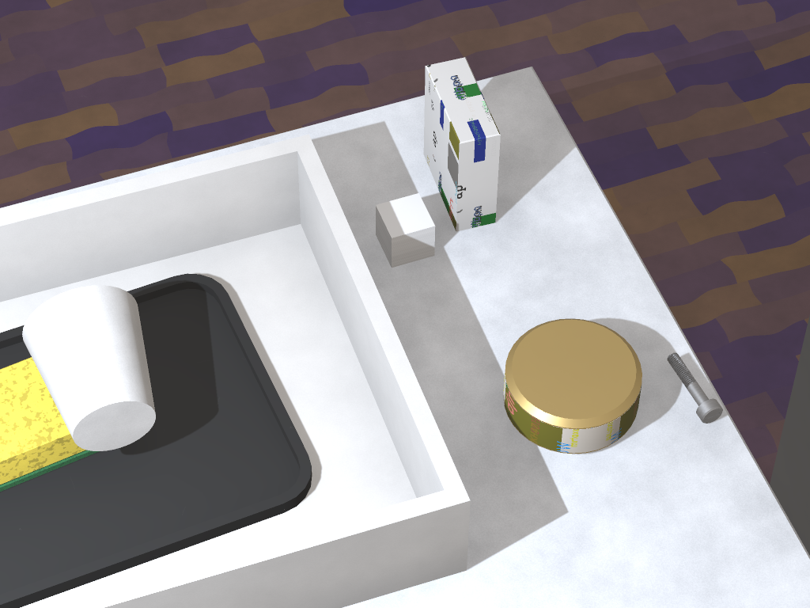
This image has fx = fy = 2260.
The image puts the can located at (572, 385) at a depth of 1.39 m.
Looking through the camera, the box located at (461, 143) is about 1.44 m away.
The spot at (702, 66) and the spot at (6, 387) differ in depth, and the closer of them is the spot at (6, 387).
The bolt located at (705, 404) sits 1.41 m from the camera.
